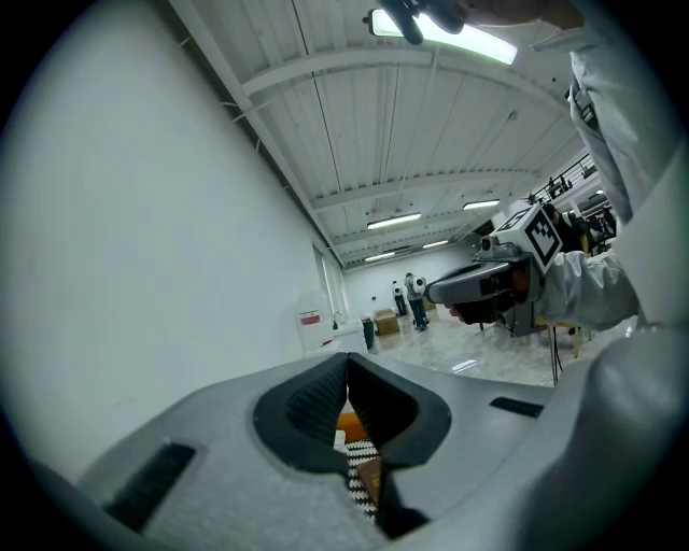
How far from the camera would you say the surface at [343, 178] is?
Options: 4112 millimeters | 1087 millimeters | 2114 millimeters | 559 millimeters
2114 millimeters
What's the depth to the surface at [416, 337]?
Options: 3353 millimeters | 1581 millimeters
3353 millimeters
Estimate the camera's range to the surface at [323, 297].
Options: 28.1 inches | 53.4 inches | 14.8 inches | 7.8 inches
53.4 inches
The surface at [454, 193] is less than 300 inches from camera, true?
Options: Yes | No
Yes
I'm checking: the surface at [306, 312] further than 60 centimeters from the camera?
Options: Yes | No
Yes
